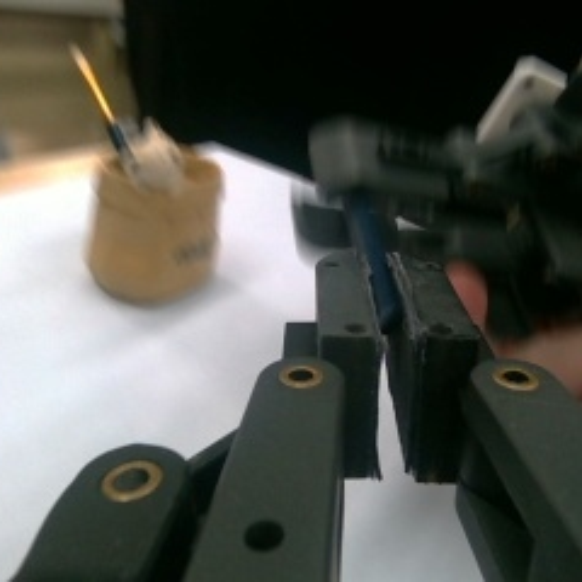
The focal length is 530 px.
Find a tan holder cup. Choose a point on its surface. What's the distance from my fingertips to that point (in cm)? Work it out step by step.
Where the fingertips would meet: at (369, 300), depth ≈ 11.2 cm
Tan holder cup: at (153, 248), depth ≈ 30.9 cm
Forward = object depth − fingertip depth = 30.9 − 11.2 = 19.7 cm
Right of the fingertips ≈ -10.9 cm
Down from the fingertips ≈ -2.7 cm
Straight-line distance = √(forward² + right² + down²) = √(19.7² + (-10.9)² + (-2.7)²) = 22.7 cm
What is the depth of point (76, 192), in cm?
45.2
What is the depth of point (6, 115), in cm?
155.0
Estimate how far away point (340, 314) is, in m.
0.088
